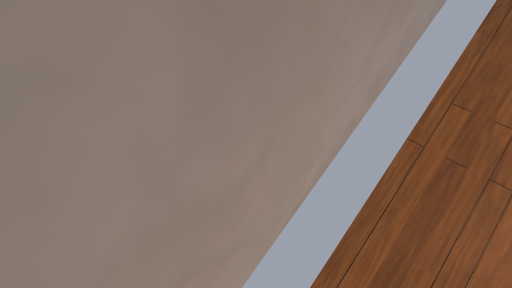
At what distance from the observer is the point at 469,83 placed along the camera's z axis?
1.99 m

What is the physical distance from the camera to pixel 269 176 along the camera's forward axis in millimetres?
1023

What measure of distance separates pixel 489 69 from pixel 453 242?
4.259 feet

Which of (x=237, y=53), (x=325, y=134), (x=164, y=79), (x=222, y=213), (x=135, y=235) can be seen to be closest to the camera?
(x=164, y=79)

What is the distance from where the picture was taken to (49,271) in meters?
0.42

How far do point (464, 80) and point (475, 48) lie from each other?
318mm

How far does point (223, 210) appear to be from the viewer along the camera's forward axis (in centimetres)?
84.3

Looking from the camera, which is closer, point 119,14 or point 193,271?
point 119,14

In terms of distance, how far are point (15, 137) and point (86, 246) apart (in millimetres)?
244

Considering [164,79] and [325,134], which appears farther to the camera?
[325,134]

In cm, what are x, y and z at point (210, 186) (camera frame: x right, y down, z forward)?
(-11.4, 10.6, 69.6)

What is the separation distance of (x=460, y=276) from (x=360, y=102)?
1.10m

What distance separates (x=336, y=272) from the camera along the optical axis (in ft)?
5.40

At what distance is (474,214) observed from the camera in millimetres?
1637

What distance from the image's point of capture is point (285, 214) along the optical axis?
1.61 m

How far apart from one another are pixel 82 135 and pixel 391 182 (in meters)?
1.84

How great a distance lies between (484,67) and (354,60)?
1.57 m

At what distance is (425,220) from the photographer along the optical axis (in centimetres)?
167.3

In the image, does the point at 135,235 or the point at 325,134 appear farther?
the point at 325,134

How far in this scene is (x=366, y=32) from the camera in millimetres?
1055

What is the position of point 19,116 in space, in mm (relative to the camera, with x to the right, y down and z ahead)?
(-242, -28, 285)

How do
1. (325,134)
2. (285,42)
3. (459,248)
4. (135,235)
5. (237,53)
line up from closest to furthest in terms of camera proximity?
(237,53) < (135,235) < (285,42) < (325,134) < (459,248)

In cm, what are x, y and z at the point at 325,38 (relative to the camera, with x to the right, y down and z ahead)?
(19.6, -29.8, 78.6)
